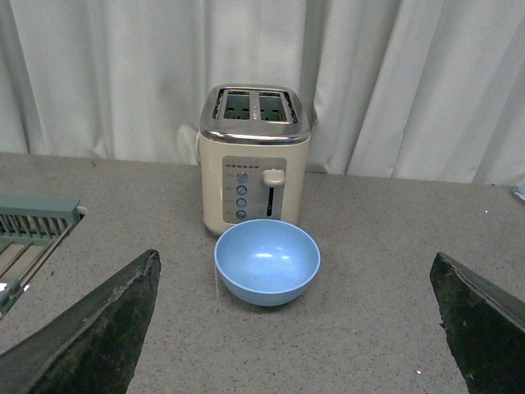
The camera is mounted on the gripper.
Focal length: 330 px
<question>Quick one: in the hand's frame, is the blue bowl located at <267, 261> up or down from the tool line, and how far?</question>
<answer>Go 24.4 cm down.</answer>
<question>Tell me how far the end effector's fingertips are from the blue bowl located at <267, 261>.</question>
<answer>Something like 38.1 cm.</answer>
